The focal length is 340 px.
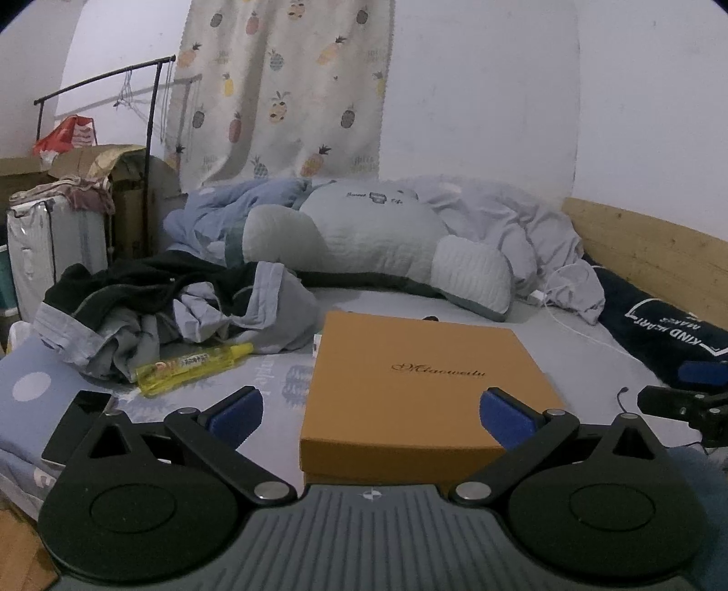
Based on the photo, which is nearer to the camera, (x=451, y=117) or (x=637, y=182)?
(x=637, y=182)

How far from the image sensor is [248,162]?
55.30 inches

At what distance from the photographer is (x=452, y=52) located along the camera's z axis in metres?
1.266

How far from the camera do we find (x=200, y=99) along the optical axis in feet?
4.068

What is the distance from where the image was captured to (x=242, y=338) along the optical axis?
0.555 metres

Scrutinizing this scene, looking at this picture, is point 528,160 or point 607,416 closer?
point 607,416

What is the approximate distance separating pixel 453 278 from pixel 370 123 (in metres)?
0.964

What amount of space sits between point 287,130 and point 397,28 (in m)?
0.754

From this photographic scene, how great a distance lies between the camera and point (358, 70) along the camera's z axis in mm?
1280

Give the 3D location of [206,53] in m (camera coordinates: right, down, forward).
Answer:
(-0.821, -1.264, 1.147)

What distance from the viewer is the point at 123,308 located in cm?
46.0

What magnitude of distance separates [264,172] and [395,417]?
57.13 inches

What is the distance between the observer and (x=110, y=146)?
3.546 ft

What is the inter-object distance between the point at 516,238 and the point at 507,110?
32.13 inches

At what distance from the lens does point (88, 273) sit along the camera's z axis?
1.442 feet

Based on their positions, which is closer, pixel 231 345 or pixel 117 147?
pixel 231 345

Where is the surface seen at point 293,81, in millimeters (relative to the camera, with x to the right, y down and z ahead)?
(-373, -1066, 1273)

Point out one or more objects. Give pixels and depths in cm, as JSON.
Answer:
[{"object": "box", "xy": [422, 372], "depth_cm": 38.1}, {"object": "bed", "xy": [591, 358], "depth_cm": 69.6}]
